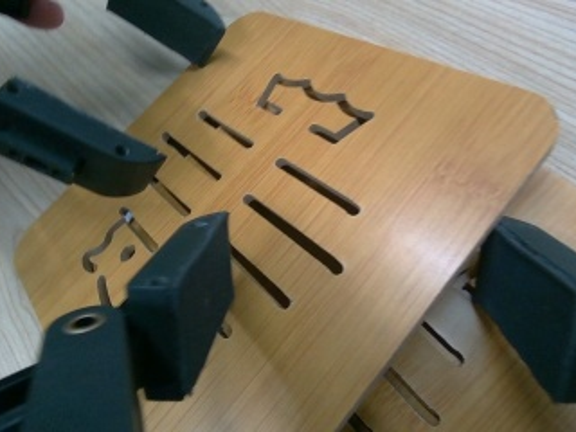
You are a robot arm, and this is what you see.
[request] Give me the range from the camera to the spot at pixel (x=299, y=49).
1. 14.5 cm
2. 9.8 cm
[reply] 1
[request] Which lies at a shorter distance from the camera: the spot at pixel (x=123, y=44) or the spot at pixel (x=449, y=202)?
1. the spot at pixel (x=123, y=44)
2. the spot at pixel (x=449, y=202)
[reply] 2
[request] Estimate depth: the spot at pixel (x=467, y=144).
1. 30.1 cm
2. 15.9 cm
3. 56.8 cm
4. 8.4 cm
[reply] 4
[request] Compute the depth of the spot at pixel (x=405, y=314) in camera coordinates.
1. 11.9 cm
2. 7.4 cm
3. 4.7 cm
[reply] 2
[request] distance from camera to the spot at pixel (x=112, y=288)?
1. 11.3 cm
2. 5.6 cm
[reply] 1
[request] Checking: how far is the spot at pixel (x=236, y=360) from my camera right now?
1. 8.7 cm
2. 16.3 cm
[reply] 1
